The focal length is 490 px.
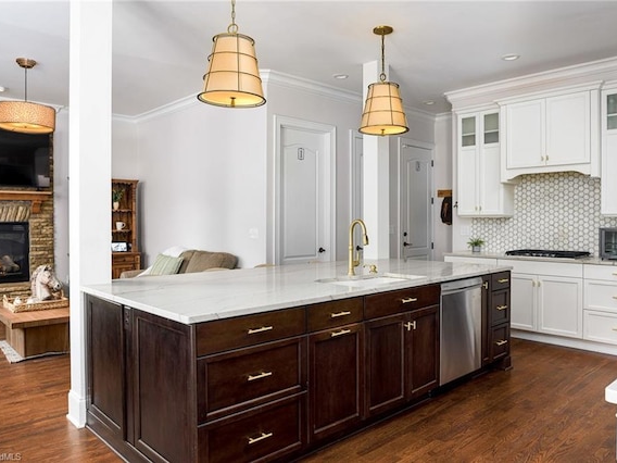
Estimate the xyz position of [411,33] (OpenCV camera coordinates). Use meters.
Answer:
(0.83, -1.59, 3.89)

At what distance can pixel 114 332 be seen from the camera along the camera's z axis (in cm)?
257

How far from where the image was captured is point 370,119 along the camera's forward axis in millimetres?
3496

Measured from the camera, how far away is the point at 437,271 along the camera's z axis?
11.9 ft

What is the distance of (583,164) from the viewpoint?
15.3 ft

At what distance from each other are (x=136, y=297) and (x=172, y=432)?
0.69 meters

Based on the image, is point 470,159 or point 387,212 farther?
point 470,159

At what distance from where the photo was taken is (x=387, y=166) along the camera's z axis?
4.74 meters

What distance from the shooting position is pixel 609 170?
4520 mm

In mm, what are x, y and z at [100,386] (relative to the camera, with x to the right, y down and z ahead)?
(-1169, 870, 2772)

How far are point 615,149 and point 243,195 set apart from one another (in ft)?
12.2

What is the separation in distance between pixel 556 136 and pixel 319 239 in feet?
8.87

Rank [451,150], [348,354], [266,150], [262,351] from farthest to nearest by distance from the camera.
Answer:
[451,150] → [266,150] → [348,354] → [262,351]

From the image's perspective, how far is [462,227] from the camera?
6.02 meters

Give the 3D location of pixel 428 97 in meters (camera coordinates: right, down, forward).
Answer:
(1.46, -1.63, 5.88)

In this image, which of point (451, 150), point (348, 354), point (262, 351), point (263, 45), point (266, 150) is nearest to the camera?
point (262, 351)

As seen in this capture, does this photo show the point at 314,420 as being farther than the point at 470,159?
No

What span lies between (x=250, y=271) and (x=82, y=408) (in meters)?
1.38

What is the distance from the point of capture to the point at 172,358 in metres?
2.13

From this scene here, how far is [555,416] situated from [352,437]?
4.41 ft

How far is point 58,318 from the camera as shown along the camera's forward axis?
436 cm

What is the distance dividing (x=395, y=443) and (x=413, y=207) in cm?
437

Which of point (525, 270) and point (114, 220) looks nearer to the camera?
point (525, 270)
